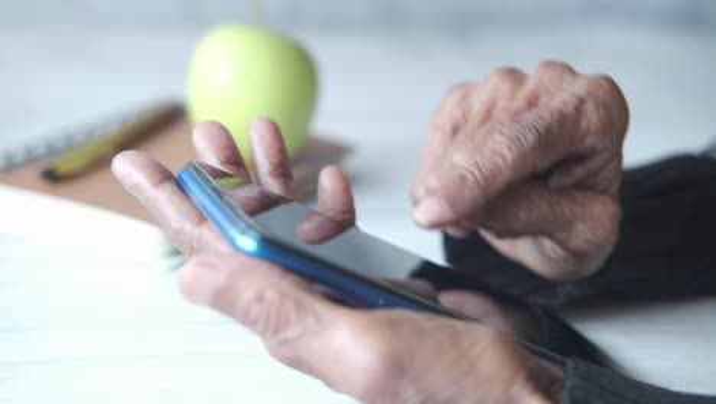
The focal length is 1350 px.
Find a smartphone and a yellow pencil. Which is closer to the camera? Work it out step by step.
Smartphone: pixel (312, 245), depth ≈ 46.7 cm
Yellow pencil: pixel (110, 143), depth ≈ 77.6 cm
Compare the depths: 46.7 < 77.6
Closer: smartphone
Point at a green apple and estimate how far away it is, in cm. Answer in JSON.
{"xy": [253, 83], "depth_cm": 78.7}
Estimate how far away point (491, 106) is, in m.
0.68
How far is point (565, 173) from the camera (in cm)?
63.8
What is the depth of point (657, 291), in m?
0.64
